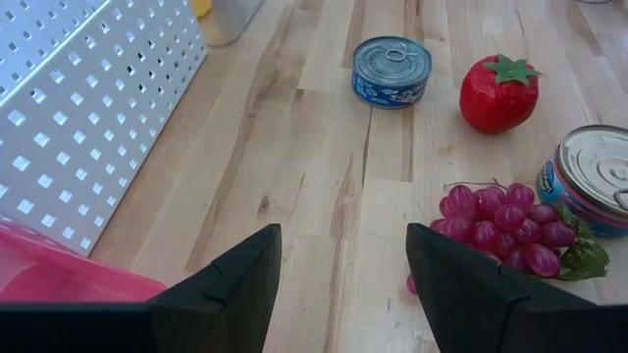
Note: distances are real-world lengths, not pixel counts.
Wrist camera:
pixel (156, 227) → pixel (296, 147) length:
14.6 centimeters
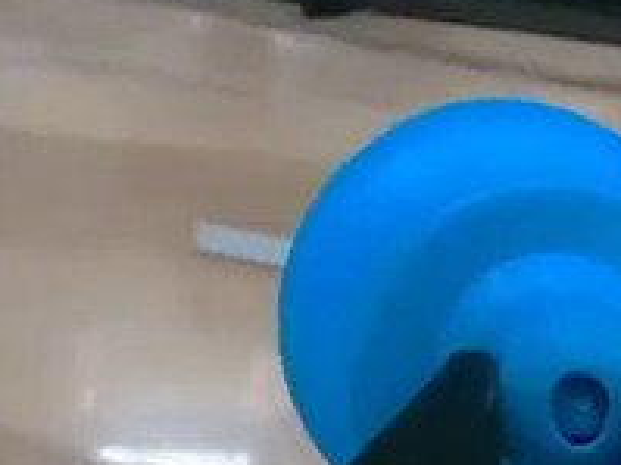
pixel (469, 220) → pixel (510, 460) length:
2.8 centimeters
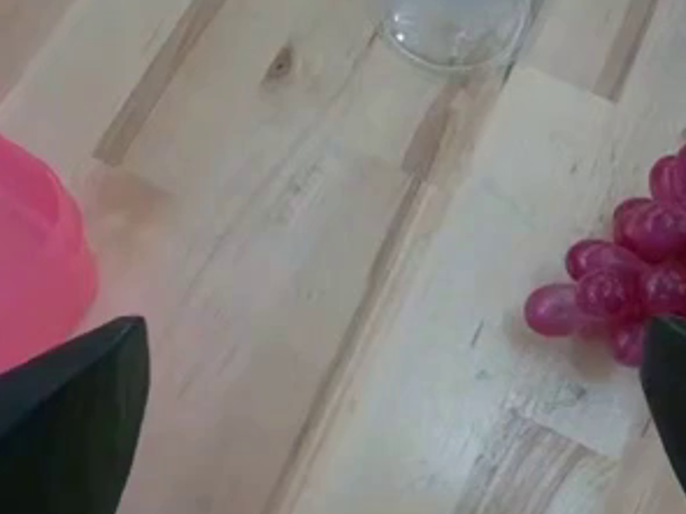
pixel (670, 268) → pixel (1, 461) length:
20.9 centimeters
